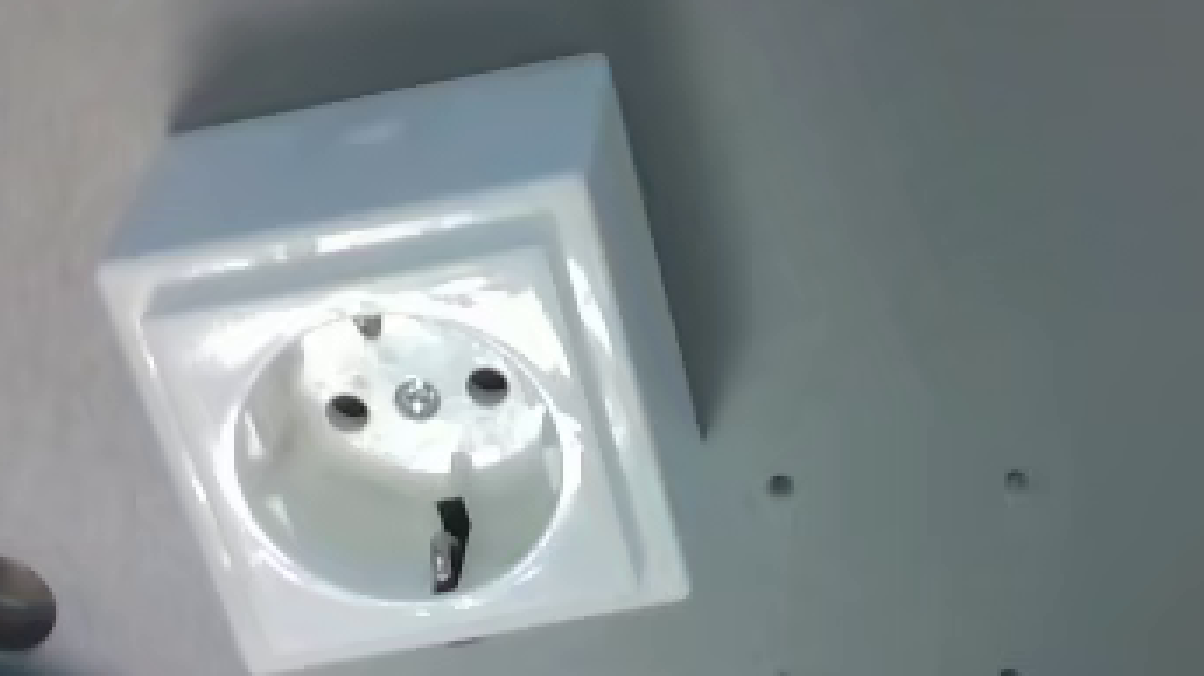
1. 4 cm of clearance, enough for the white socket? Return a boolean.
False
